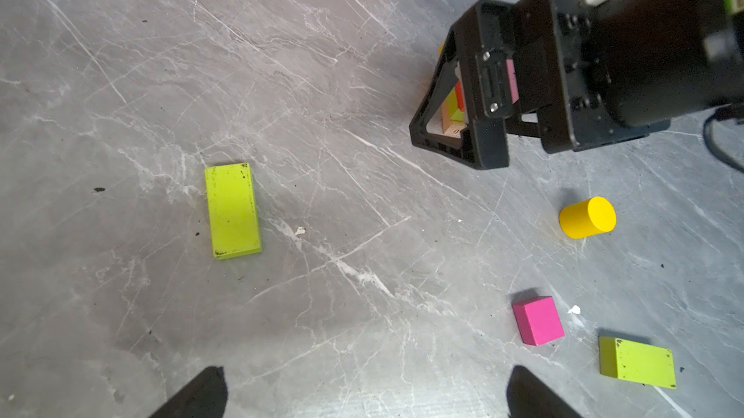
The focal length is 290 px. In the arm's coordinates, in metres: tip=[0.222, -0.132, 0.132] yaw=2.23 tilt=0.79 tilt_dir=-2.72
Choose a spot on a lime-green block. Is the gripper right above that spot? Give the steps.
Lime-green block: at (232, 211)
Going straight down, the gripper lands at: (323, 346)
Error right in the picture ≈ -0.068 m
Error up in the picture ≈ 0.084 m
Picture right, in the arm's axes = (cos(yaw), sin(yaw)) = (cos(2.23), sin(2.23)) = (-0.612, 0.790)
Picture up, in the arm's axes = (-sin(yaw), cos(yaw)) = (-0.790, -0.612)
Move = error right × picture right + error up × picture up = -0.068 × (-0.612, 0.790) + 0.084 × (-0.790, -0.612) = (-0.025, -0.105) m
New position = tip + move = (0.222, -0.132) + (-0.025, -0.105) = (0.197, -0.237) m
Length of the move = √((-0.025)² + (-0.105)²) = 0.108 m
Lined up (within 0.02 m)? 0.108 ≥ 0.02, so no
